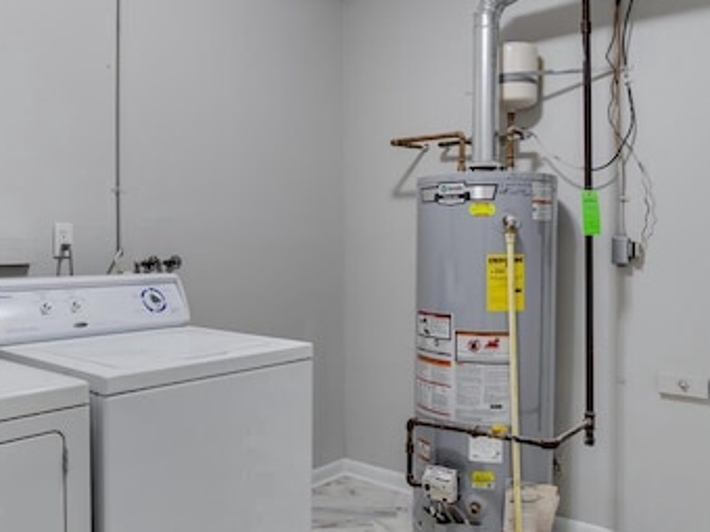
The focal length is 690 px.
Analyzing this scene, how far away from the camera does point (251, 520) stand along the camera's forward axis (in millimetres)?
1722

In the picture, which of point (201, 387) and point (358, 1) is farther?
point (358, 1)

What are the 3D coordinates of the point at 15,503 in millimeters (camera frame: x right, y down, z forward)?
(-628, 440, 1226)

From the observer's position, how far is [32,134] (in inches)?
82.7

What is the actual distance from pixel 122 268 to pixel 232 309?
1.92 ft

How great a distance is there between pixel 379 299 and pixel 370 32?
131 cm

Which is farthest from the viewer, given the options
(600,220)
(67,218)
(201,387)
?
(600,220)

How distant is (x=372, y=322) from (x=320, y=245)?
45cm

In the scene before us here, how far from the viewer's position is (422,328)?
2.62 m

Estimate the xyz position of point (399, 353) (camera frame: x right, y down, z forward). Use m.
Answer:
(0.20, 0.41, 3.30)

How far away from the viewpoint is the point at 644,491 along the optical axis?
2735mm

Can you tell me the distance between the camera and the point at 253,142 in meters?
2.93

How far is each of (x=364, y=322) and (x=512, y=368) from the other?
1089 millimetres

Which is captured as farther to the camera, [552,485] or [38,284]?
[552,485]

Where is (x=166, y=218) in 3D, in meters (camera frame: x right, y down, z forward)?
(-0.73, -0.18, 2.55)

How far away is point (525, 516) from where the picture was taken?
2.48 meters

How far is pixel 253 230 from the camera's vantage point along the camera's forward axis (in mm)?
2948

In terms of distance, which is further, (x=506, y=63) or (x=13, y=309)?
(x=506, y=63)

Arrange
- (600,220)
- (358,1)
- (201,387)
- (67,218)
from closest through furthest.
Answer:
(201,387) < (67,218) < (600,220) < (358,1)

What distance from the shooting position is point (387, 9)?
3.29 m

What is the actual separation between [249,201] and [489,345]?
1160 mm

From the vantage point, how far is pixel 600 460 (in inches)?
111

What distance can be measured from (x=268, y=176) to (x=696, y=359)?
1.79 m
